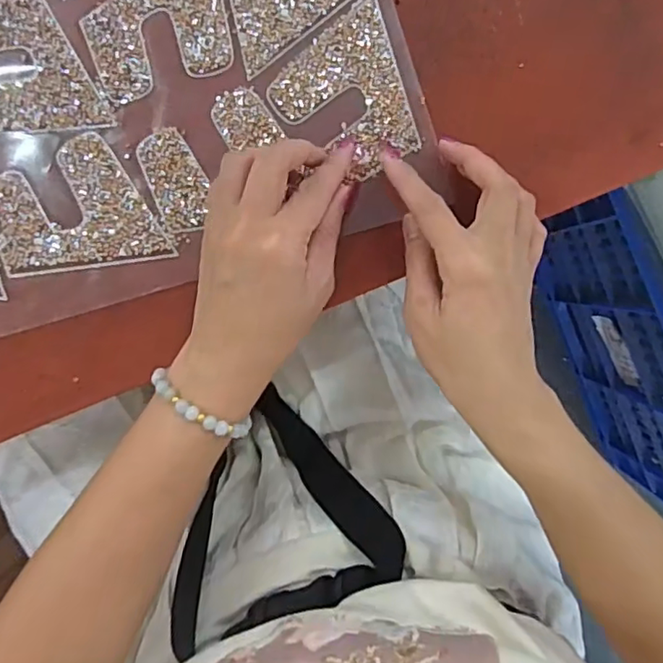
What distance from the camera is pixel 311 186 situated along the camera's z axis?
329 mm

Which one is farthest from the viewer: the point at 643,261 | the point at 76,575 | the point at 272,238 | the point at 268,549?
the point at 643,261

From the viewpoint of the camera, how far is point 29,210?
0.381m

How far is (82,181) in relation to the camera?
37.5 cm

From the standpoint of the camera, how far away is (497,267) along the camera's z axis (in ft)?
1.047

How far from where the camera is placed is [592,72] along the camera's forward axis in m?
0.351

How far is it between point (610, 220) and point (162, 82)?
0.545 m

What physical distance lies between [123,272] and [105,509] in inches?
5.39

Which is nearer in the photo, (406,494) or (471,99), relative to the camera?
(471,99)

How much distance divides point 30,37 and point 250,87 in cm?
15.4

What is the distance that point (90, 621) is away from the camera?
35.1cm

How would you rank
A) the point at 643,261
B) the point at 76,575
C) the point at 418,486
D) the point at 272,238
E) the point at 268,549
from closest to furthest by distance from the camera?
the point at 272,238, the point at 76,575, the point at 268,549, the point at 418,486, the point at 643,261

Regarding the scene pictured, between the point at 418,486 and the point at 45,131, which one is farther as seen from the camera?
the point at 418,486

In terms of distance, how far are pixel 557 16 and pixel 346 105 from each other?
15.5cm

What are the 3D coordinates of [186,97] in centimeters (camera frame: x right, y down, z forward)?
(-9.7, -15.8, 36.7)

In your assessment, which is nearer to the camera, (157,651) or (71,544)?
(71,544)

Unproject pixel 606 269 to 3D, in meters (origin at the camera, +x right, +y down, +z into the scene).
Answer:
(0.367, -0.089, 0.755)

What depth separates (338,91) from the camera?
0.360 m

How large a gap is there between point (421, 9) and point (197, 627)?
0.428 metres

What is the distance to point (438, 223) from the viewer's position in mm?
321

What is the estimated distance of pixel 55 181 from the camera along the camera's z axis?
14.86 inches

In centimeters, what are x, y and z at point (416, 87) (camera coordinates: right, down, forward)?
(5.6, -16.4, 35.7)

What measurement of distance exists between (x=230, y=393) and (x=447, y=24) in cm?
27.3
